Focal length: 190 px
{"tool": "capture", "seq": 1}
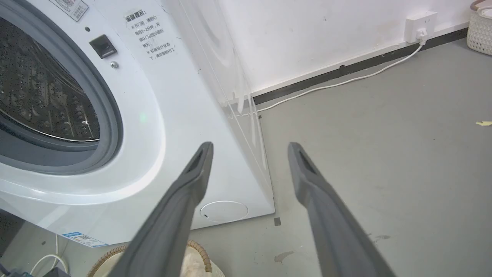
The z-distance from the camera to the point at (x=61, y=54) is 21.6 cm.
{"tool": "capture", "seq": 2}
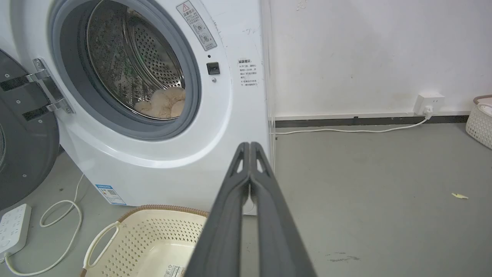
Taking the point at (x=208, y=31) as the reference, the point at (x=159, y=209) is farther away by 19.2 cm.
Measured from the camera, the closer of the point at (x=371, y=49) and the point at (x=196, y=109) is the point at (x=196, y=109).
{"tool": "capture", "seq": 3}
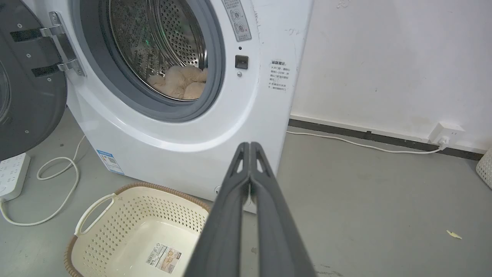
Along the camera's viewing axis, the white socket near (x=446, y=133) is 74.9 cm out.
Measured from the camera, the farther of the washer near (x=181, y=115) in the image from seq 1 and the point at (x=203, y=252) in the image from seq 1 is the point at (x=203, y=252) in the image from seq 1.
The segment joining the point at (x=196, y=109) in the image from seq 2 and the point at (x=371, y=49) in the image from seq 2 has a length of 74.8 cm.
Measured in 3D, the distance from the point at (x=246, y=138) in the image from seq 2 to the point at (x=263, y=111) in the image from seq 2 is 7.6 cm.
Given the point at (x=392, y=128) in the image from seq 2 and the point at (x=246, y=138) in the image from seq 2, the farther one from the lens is the point at (x=392, y=128) in the image from seq 2.
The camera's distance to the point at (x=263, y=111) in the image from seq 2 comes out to 36.8 cm.
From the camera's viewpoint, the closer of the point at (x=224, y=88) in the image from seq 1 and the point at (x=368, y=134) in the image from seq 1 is the point at (x=224, y=88) in the image from seq 1.
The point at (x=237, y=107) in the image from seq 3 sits 38.0 cm from the camera.
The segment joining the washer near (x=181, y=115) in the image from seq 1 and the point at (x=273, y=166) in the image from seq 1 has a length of 41.6 cm.
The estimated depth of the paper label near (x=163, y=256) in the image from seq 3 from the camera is 50.6 cm.
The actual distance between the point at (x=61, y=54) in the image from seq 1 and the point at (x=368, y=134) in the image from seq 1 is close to 70.0 cm.
